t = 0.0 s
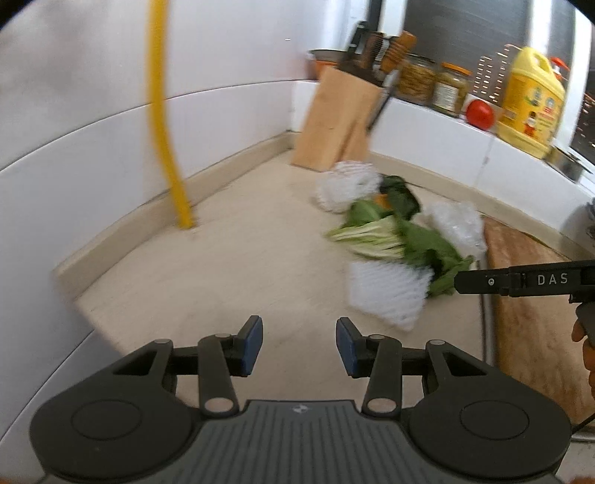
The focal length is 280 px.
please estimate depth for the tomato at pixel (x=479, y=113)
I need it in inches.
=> approx. 16 in
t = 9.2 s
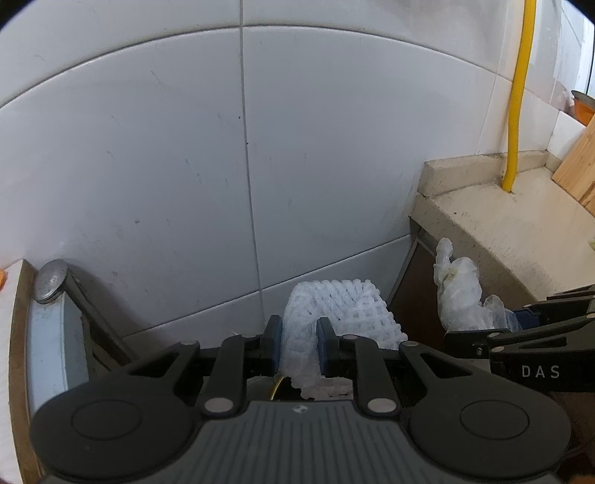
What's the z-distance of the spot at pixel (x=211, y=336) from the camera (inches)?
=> approx. 12 in
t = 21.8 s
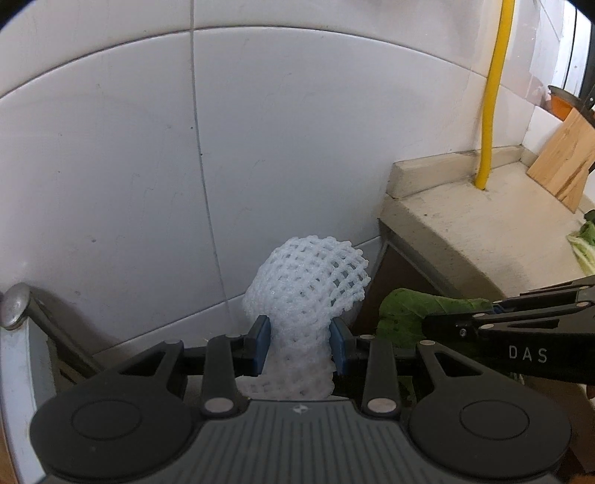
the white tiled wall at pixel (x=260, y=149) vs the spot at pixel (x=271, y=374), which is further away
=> the white tiled wall at pixel (x=260, y=149)
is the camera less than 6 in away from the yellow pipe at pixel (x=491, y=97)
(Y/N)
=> N
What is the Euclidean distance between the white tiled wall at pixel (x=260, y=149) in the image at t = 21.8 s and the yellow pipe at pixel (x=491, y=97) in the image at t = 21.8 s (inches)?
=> approx. 13 in
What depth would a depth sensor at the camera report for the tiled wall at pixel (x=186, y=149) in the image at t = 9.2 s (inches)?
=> approx. 6 in
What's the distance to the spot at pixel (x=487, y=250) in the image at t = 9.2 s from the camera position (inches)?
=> approx. 9 in
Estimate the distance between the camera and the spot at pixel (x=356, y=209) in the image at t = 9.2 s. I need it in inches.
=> approx. 11 in
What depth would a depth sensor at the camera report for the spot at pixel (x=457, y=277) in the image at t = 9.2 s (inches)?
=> approx. 7 in
